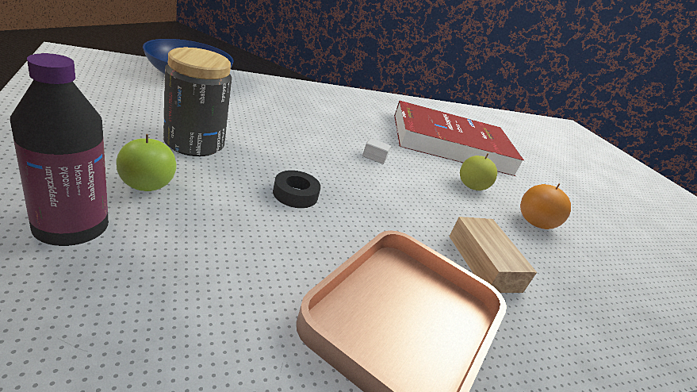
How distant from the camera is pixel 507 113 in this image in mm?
1157

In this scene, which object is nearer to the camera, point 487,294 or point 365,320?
point 365,320

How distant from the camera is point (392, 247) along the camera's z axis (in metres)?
0.500

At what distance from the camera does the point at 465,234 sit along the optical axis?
0.525 m

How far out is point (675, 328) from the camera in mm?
518

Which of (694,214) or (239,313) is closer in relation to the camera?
(239,313)

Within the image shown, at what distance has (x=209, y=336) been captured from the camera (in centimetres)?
34.2

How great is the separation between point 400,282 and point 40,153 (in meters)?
0.351

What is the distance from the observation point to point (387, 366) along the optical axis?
35.9cm

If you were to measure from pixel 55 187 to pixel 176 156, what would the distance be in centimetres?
20.9

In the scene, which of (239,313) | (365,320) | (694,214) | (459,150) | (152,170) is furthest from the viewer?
(694,214)

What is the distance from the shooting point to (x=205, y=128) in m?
0.538

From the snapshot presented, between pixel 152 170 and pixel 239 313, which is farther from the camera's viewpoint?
pixel 152 170

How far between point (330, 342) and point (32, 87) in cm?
30.7

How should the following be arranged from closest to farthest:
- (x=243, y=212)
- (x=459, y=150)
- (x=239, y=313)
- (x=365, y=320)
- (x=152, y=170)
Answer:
1. (x=239, y=313)
2. (x=365, y=320)
3. (x=152, y=170)
4. (x=243, y=212)
5. (x=459, y=150)

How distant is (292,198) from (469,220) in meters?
0.230

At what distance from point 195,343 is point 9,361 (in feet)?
0.397

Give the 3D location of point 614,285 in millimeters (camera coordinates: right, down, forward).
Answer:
(363, 122, 565)

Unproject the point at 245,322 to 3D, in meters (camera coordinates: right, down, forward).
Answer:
(-0.090, 0.111, 0.362)

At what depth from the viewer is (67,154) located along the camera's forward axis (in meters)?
0.334

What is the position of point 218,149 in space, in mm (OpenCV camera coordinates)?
(-181, -64, 574)

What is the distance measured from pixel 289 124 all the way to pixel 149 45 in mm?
309

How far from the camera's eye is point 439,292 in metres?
0.456
